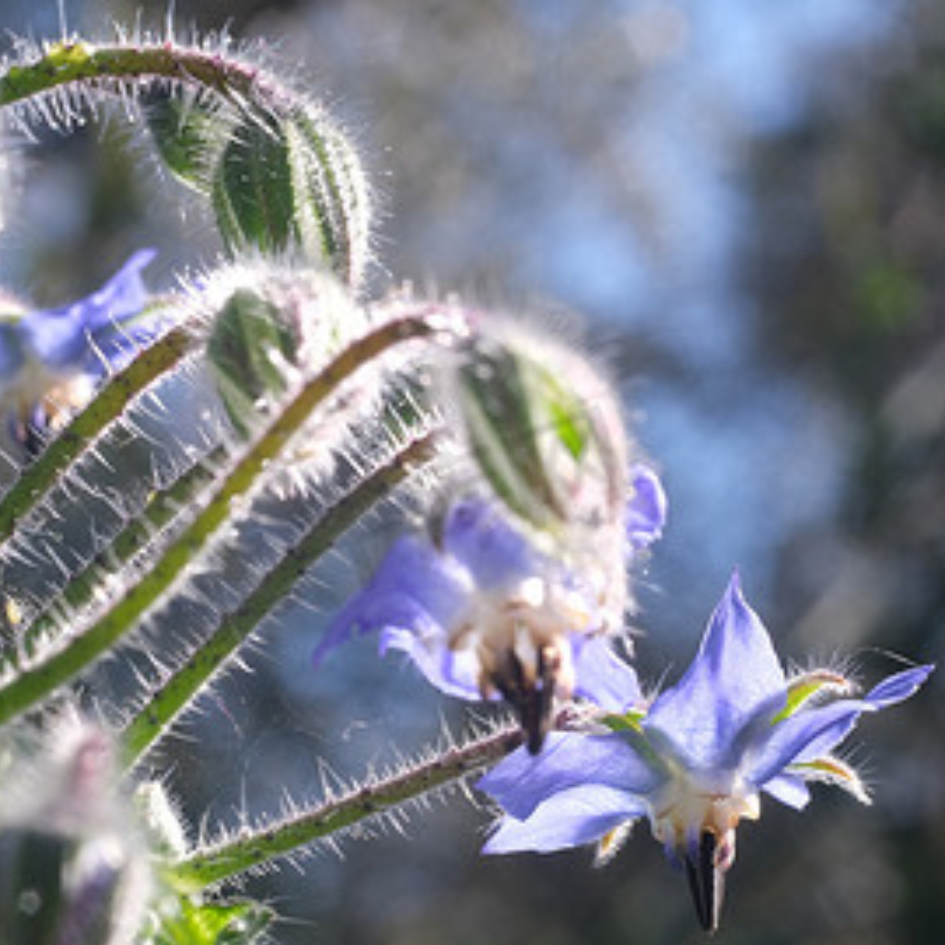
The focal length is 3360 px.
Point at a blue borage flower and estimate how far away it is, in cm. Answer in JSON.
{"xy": [691, 754], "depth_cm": 18.6}
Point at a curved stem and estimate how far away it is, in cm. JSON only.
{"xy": [180, 544], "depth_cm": 15.8}
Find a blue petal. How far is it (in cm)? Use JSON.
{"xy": [722, 687], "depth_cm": 18.5}
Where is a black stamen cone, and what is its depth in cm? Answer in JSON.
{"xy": [705, 880], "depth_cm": 18.8}
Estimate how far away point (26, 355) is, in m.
0.207
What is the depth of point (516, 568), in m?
0.163
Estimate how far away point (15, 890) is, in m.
0.150
